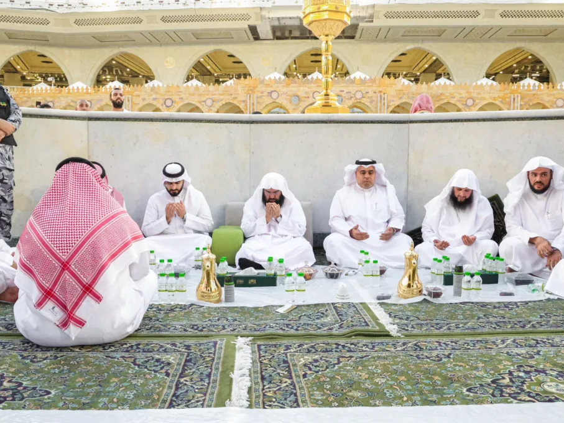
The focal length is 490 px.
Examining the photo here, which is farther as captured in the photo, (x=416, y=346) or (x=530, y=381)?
(x=416, y=346)

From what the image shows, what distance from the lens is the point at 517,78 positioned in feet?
60.9

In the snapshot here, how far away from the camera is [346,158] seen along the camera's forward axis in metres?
4.63

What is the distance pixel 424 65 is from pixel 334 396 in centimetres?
1814

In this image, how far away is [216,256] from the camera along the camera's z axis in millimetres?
3732

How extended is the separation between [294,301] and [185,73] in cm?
1329

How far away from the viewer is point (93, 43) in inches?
576

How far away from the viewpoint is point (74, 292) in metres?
1.87

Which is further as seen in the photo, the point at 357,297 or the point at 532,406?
the point at 357,297

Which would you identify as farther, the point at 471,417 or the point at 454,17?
the point at 454,17

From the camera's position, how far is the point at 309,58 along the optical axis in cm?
1796

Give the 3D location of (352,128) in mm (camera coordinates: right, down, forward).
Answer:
(658, -779, 4617)

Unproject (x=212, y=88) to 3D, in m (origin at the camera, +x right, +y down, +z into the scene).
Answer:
(-1.59, -2.80, 11.15)

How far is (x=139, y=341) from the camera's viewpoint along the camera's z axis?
82.1 inches

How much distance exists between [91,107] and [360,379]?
1118 cm

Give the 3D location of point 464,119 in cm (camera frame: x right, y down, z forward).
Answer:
(164, -82, 444)

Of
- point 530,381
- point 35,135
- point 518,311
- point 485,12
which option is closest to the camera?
point 530,381

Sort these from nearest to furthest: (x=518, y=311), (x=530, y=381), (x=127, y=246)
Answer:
(x=530, y=381)
(x=127, y=246)
(x=518, y=311)

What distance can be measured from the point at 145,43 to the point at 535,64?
1338 cm

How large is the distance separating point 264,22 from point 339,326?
12.6 metres

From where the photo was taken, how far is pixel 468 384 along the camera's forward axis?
1660 mm

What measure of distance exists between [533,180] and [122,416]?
129 inches

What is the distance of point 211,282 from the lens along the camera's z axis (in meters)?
2.72
